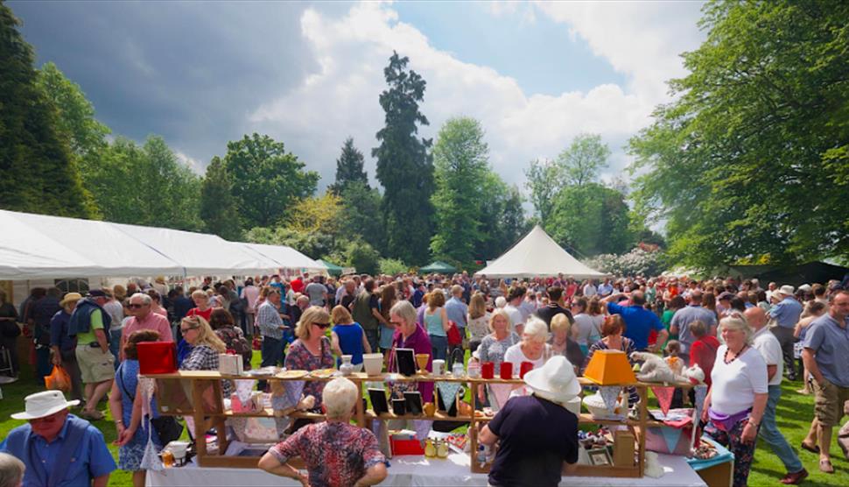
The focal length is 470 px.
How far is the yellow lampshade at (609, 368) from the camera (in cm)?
339.8
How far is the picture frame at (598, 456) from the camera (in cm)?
353.3
